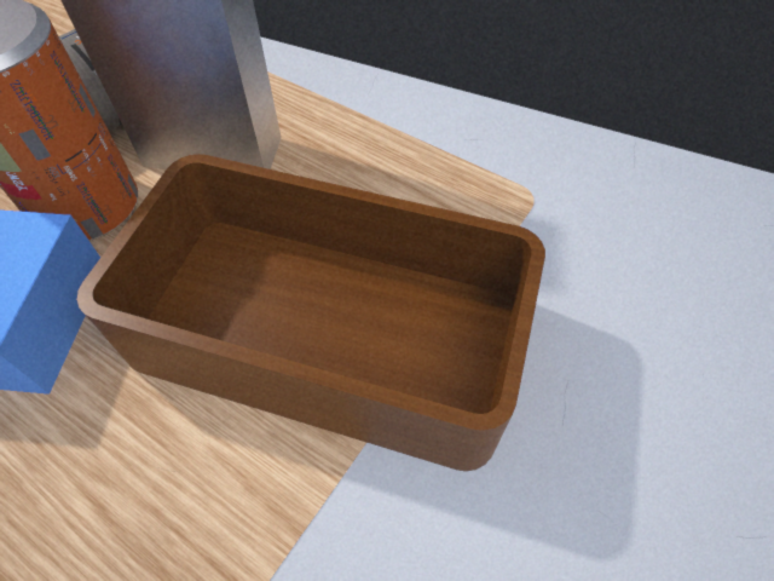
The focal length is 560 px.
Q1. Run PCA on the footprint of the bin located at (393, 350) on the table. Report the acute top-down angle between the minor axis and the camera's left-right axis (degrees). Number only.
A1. 72

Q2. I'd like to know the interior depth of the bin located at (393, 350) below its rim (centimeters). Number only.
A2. 5

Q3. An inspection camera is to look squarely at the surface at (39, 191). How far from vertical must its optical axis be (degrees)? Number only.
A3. 90

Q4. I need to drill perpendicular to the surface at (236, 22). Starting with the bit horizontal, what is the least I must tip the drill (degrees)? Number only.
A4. 0

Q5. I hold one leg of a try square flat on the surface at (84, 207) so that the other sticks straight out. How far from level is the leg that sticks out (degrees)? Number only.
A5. 0

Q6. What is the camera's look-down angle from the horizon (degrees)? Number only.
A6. 56

